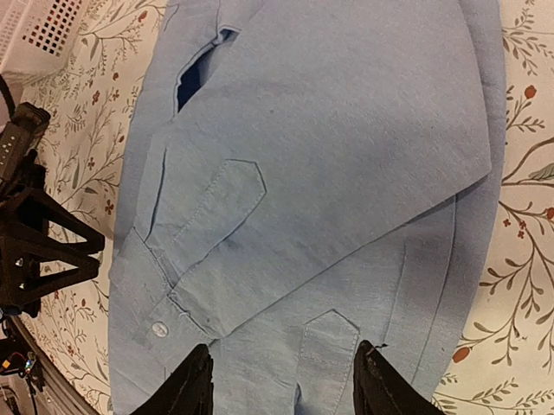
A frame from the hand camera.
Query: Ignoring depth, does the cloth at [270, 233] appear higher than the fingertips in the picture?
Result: Yes.
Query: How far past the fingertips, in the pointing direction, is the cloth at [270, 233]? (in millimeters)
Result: About 86mm.
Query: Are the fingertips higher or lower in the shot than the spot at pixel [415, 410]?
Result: Higher.
